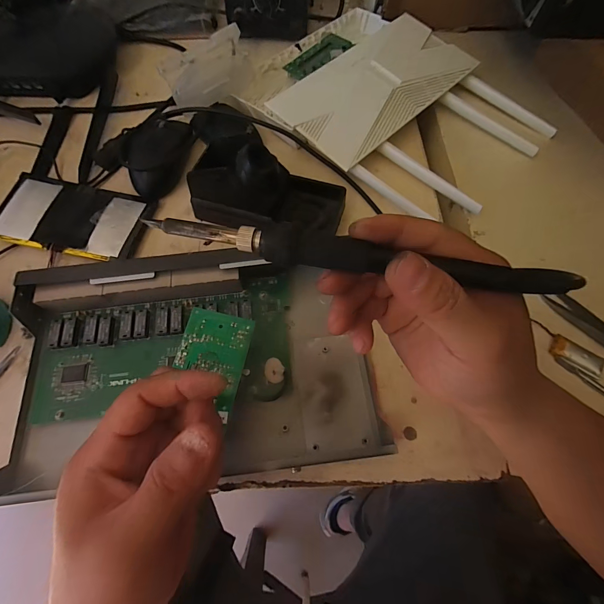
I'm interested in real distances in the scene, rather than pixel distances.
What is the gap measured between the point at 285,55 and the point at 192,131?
174 millimetres

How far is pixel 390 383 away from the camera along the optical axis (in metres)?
0.283

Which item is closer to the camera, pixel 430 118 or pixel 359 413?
pixel 359 413

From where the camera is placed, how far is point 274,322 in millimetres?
296

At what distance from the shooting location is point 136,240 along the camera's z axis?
327mm

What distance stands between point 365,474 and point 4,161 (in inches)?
20.03

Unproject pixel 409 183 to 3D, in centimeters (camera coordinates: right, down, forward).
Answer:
(12.0, -13.2, 36.9)

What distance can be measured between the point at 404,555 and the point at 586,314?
19.35 inches

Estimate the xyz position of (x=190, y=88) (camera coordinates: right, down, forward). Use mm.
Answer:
(-126, -240, 363)

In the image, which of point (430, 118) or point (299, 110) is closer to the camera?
point (299, 110)

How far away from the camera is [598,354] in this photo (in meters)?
0.293

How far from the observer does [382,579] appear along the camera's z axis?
552 mm

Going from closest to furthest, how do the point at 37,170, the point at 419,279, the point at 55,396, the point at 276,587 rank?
1. the point at 419,279
2. the point at 55,396
3. the point at 37,170
4. the point at 276,587

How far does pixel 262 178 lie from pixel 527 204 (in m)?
0.298

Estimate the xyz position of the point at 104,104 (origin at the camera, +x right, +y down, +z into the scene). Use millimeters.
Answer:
(-245, -245, 399)

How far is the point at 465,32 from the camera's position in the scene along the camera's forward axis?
1.525 ft

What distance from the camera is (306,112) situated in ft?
1.187

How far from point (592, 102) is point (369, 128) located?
274mm

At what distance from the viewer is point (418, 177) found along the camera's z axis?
0.364 meters

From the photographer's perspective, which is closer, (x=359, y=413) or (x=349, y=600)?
(x=359, y=413)

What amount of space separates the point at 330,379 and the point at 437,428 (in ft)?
0.304

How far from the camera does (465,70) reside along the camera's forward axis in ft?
1.303

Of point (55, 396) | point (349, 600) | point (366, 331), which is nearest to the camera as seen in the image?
point (366, 331)
